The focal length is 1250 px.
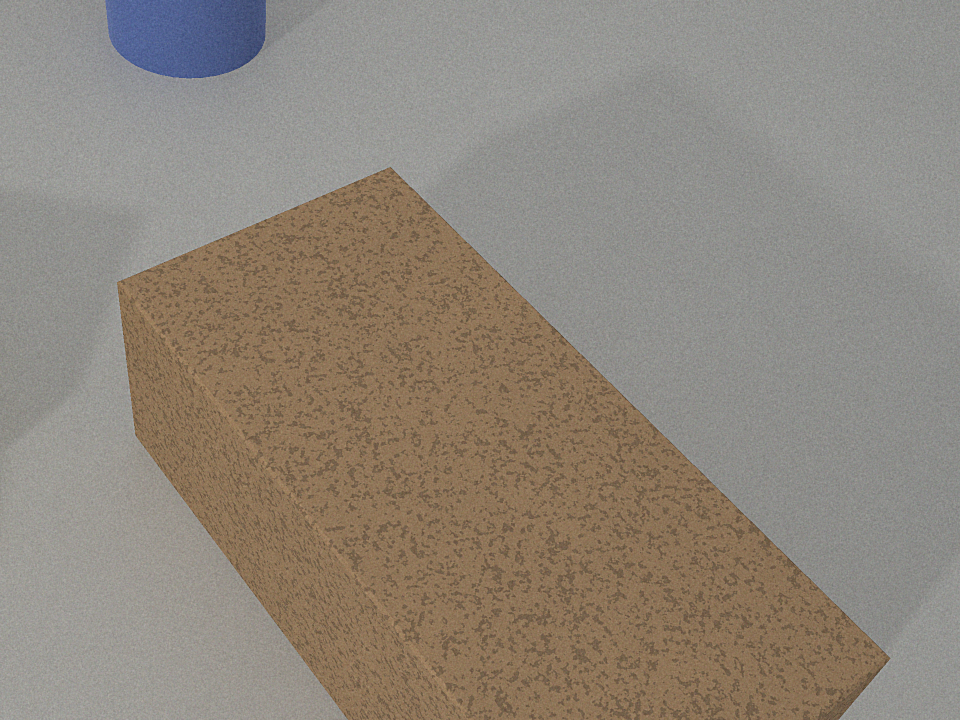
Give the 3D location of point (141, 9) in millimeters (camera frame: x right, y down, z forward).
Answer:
(-122, -126, 449)

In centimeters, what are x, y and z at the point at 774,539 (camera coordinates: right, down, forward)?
(8.8, 5.3, 37.2)

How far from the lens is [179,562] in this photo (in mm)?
340

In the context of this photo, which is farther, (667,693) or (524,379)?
(524,379)

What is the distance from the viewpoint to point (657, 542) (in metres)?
0.285

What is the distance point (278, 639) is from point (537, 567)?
0.292 ft

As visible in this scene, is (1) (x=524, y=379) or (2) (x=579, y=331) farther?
(2) (x=579, y=331)

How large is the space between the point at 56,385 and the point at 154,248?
6.3 centimetres

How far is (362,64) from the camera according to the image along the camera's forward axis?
49.0 cm

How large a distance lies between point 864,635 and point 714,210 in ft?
0.721

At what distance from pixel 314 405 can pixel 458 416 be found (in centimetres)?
3.4

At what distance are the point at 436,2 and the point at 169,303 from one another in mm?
259

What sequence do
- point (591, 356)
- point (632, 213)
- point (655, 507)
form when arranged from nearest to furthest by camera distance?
point (655, 507), point (591, 356), point (632, 213)

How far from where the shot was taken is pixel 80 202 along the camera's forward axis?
42.1cm

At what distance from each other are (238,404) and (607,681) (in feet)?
0.348

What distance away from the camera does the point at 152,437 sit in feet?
1.146

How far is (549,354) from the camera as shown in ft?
1.041

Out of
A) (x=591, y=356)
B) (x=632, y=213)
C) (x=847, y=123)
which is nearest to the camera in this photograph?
(x=591, y=356)

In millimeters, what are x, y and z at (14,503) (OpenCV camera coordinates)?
(-128, 40, 344)

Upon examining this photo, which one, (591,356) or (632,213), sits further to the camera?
(632,213)

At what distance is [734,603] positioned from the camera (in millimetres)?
278

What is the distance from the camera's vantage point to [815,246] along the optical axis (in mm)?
458

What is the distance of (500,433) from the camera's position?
0.299m
